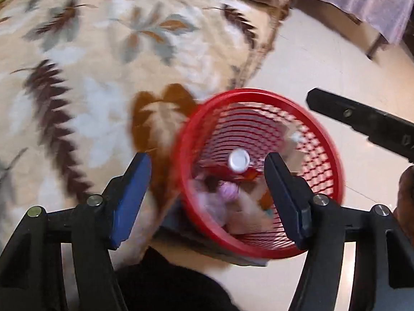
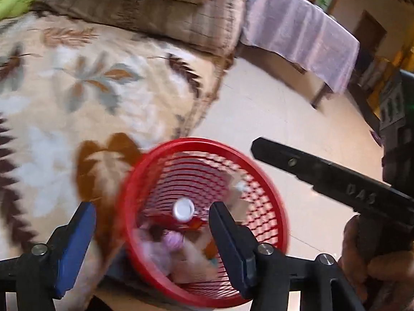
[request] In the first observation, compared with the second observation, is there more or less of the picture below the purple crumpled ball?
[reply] more
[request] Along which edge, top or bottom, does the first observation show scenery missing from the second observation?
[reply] bottom
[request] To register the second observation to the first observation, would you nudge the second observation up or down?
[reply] up
